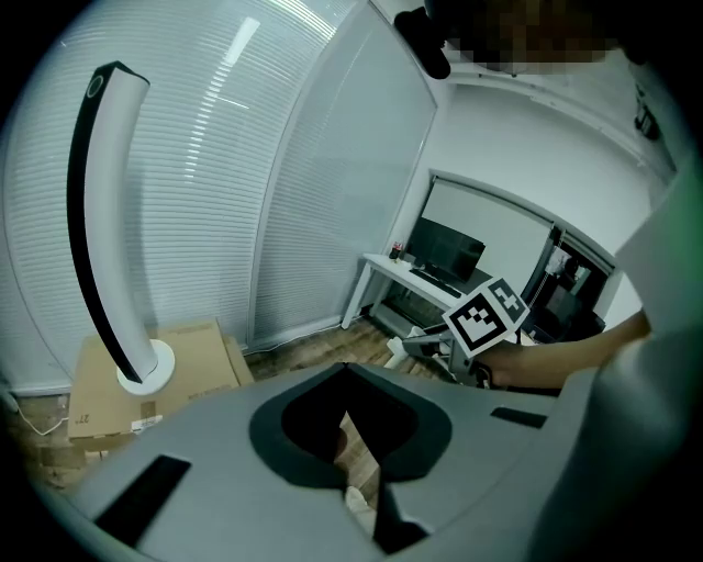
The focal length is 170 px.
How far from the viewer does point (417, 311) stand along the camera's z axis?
2.394 metres

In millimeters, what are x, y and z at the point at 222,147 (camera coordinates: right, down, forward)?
(-465, -490, 416)

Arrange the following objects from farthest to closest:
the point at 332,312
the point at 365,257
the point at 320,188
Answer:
1. the point at 332,312
2. the point at 365,257
3. the point at 320,188

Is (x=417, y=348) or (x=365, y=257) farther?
(x=365, y=257)

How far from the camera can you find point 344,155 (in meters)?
0.794

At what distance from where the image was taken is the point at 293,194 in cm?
73.0

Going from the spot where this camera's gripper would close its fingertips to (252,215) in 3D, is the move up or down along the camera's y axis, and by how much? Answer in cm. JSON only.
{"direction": "up", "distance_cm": 34.1}

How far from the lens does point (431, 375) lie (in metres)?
1.360

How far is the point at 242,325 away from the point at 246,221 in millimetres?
601

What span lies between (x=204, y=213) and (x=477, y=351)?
851mm

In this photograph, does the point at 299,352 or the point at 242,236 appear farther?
the point at 299,352

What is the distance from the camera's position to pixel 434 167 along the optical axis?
4.600ft

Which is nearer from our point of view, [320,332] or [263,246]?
[263,246]

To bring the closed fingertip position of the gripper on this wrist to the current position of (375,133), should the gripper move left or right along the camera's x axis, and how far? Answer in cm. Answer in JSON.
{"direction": "right", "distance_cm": 15.3}

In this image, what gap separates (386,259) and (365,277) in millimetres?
254

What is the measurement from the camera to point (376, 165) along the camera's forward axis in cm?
98.1

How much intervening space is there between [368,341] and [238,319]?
113.4 centimetres

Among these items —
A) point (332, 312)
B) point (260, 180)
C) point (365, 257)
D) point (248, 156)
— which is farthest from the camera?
point (332, 312)

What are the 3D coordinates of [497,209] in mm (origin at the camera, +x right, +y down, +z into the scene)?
(1420, -695, 1211)

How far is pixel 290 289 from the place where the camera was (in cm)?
102.0

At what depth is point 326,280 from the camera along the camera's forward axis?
122.7cm

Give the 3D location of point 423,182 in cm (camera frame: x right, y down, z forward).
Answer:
(75.9, -101.4, 147.7)

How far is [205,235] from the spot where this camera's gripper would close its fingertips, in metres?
0.763

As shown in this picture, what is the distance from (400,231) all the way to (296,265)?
3.708ft

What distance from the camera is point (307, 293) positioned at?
1.146 m

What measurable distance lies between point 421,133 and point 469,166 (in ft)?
1.871

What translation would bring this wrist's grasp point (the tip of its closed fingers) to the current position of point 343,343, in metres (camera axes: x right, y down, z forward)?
(-0.064, 0.495, 1.297)
